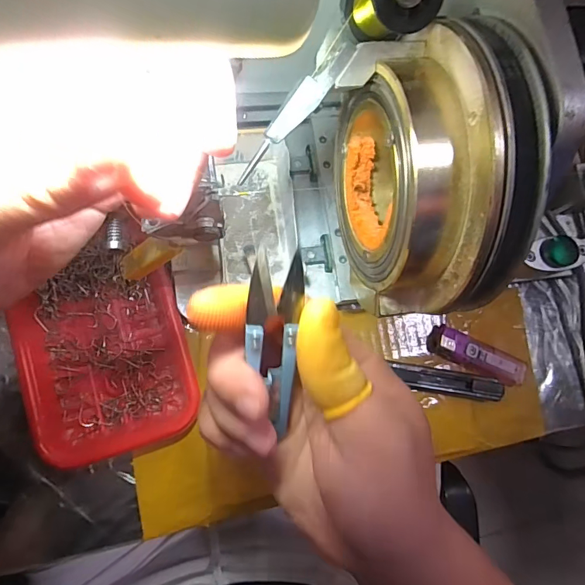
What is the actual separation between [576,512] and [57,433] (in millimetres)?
1477

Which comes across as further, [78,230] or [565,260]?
[565,260]

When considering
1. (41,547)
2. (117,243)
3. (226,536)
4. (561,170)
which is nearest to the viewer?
(561,170)

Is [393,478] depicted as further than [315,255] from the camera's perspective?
No

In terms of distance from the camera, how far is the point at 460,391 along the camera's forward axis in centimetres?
31.6

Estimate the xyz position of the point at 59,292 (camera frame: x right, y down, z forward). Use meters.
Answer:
(-0.164, 0.000, 0.287)

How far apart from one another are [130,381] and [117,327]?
0.040 metres

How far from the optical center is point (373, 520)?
0.150 metres

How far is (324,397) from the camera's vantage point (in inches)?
5.99

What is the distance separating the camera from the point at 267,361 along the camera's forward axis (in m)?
0.178

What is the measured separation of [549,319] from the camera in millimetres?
346

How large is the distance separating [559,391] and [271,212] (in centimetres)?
27.9

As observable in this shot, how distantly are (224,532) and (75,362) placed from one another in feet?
0.774

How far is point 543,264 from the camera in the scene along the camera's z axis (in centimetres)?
30.3

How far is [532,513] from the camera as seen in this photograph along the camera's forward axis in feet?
4.337

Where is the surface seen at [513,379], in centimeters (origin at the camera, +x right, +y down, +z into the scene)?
(17.7, 7.0, 32.6)

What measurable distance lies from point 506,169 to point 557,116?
2.3 centimetres

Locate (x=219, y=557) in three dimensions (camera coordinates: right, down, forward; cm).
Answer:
(-6.7, 24.5, 37.5)

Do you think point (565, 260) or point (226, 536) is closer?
point (565, 260)

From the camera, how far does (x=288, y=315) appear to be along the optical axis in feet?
0.528

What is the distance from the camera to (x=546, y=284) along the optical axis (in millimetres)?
355

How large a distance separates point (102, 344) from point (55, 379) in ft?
0.119

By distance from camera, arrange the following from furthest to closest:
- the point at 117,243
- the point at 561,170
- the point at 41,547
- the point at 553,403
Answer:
the point at 553,403, the point at 41,547, the point at 117,243, the point at 561,170
